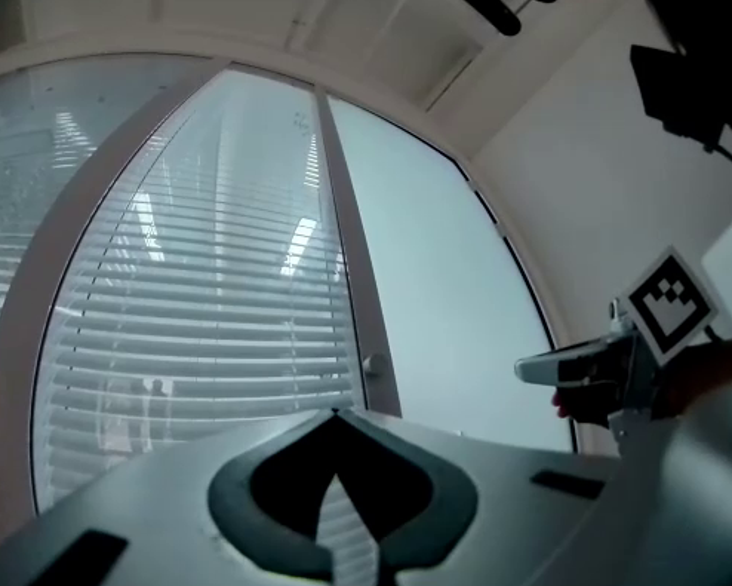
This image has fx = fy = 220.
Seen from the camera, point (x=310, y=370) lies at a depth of 10in.
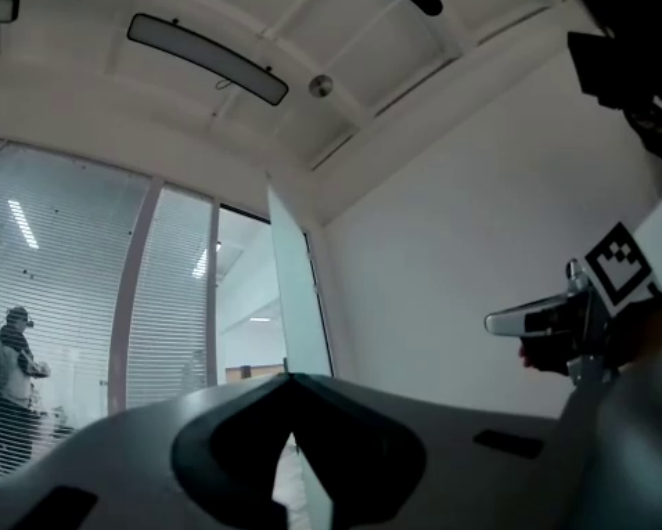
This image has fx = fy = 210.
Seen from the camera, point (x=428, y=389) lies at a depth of 50in.
